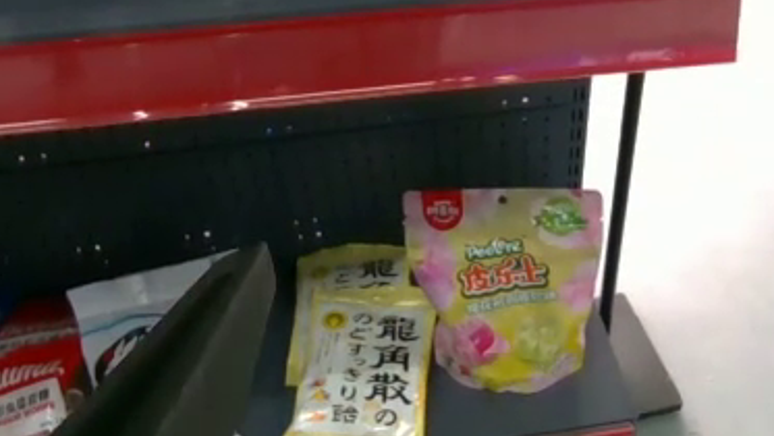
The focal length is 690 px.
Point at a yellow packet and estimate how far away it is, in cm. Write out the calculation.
Location: (372, 324)
Edges: (308, 364), (426, 374)
Size in the image = √((426 - 308)² + (374 - 364)²) = 118 px
Actual size ≈ 11.8 cm
Depth = focal length × actual size / size in the image = 690 × 11.8 / 118 = 69.0 cm
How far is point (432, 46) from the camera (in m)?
0.338
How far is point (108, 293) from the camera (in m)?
0.700
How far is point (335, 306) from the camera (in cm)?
74.3
